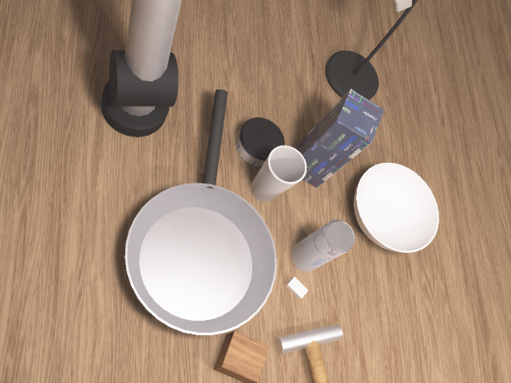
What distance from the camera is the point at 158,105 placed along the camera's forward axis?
2.858 feet

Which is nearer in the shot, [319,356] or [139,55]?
[139,55]

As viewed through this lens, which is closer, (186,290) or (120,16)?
(186,290)

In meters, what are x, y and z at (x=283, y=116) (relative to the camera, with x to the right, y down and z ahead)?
(0.054, -0.144, 1.050)

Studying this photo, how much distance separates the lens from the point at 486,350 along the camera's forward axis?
1.017 meters

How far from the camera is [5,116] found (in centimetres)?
86.6

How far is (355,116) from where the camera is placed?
2.802 feet

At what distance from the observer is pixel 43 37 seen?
0.937 meters

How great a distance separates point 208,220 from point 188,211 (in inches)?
1.43

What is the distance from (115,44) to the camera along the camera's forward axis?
3.217 ft

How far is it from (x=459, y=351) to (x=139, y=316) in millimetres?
578

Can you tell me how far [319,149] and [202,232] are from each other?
23.8 centimetres

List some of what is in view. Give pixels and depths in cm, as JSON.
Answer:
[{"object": "block", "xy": [297, 288], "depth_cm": 92.0}]

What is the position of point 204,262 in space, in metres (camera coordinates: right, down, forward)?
(-0.082, 0.115, 0.888)

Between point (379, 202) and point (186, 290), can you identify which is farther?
point (379, 202)

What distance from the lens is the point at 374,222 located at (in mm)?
1029

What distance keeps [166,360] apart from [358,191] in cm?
45.2

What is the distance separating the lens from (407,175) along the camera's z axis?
1036mm
